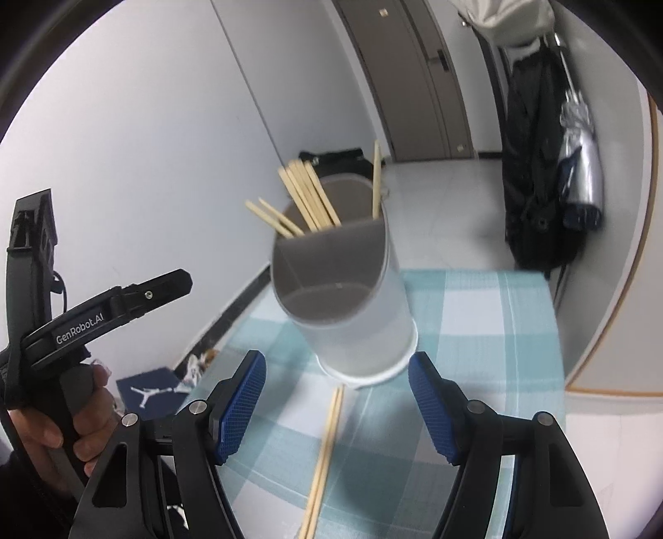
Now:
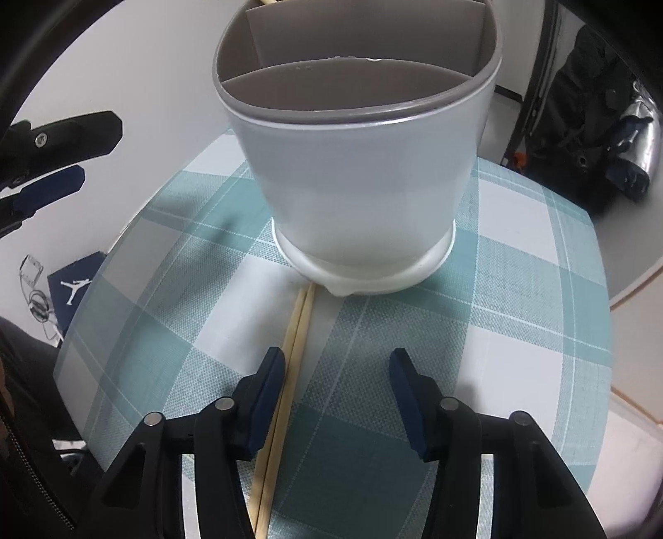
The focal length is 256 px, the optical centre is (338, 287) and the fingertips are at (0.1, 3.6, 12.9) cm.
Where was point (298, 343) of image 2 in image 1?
[335, 415]
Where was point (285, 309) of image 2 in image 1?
[327, 399]
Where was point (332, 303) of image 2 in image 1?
[352, 392]
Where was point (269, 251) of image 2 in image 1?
[315, 369]
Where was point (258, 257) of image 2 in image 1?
[310, 373]
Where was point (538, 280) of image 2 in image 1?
[483, 352]
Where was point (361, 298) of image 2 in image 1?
[368, 387]
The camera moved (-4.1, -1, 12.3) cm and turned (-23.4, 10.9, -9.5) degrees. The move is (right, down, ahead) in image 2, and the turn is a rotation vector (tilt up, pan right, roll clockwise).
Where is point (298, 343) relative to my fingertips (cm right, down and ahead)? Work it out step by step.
In image 1: (335, 415)
Lens distortion: too large to triangulate
Depth by eye ≈ 13.0 cm
Right of the camera = (x − centre x) × depth ÷ focal length = (298 − 338) × 13.0 ÷ 256 = -2.0 cm
Down from the camera = (y − centre y) × depth ÷ focal length = (343 − 287) × 13.0 ÷ 256 = 2.8 cm
Offset = (right, down, depth) − fingertips = (-2.0, 2.8, 13.0) − (0.1, 3.6, 12.9) = (-2.1, -0.8, 0.1) cm
Is that point where the fingertips would close? maybe
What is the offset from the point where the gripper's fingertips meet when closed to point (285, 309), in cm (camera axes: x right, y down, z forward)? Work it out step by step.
In image 1: (327, 399)
Lens distortion: too large to triangulate
Depth by eye ≈ 14.2 cm
Right of the camera = (x − centre x) × depth ÷ focal length = (285 − 338) × 14.2 ÷ 256 = -2.9 cm
Down from the camera = (y − centre y) × depth ÷ focal length = (309 − 287) × 14.2 ÷ 256 = 1.2 cm
Offset = (right, down, depth) − fingertips = (-2.9, 1.2, 14.2) − (0.1, 3.6, 12.9) = (-3.0, -2.4, 1.3) cm
Is that point where the fingertips would close? no
